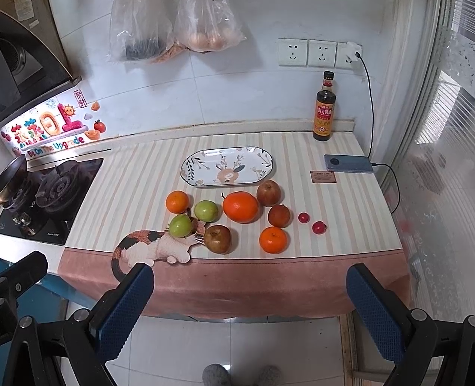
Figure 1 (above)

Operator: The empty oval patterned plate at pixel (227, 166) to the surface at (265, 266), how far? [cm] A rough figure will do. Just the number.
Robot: 33
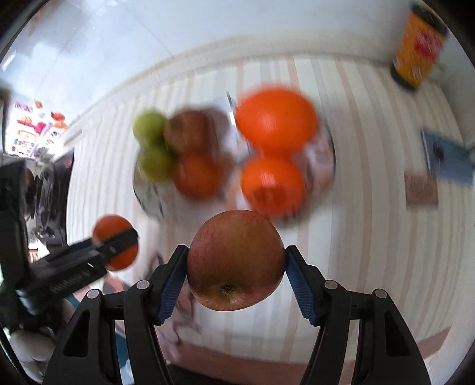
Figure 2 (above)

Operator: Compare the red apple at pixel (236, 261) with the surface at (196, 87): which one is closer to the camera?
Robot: red apple at pixel (236, 261)
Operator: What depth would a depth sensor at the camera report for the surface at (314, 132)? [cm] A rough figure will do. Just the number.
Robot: 15
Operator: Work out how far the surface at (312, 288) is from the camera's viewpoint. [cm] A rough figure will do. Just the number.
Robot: 7
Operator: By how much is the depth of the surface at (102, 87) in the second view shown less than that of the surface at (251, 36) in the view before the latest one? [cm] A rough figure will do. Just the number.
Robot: 28
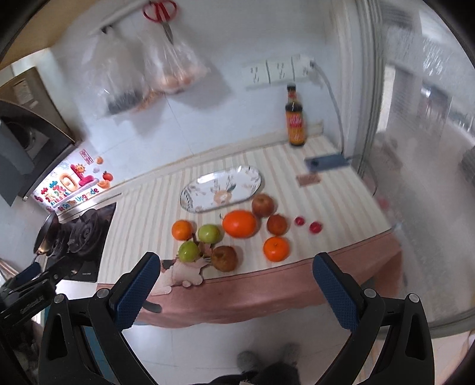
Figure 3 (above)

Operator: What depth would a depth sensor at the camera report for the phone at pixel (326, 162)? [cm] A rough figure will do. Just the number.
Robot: 57
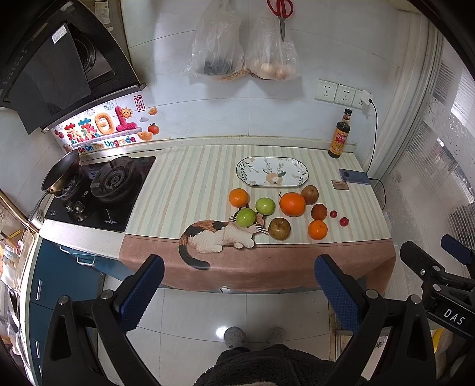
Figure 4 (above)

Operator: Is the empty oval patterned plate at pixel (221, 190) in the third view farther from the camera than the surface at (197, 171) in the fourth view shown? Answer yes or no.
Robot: No
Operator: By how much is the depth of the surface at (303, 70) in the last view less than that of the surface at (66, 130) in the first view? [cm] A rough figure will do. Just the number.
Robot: 30
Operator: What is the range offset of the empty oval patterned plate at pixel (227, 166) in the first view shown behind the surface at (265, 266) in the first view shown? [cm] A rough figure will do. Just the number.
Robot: 20
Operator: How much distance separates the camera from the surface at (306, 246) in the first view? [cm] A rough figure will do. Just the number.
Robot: 51
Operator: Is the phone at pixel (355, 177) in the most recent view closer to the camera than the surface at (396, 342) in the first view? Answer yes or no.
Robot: No
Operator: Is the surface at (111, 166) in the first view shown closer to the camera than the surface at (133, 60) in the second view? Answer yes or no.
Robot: No
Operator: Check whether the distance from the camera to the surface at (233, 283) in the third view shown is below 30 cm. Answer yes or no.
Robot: No
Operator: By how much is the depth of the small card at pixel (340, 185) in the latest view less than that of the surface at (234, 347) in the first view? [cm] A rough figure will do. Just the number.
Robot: 35
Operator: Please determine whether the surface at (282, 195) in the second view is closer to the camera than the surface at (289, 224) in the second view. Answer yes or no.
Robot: Yes
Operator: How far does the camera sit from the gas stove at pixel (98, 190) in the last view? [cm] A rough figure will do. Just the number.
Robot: 62
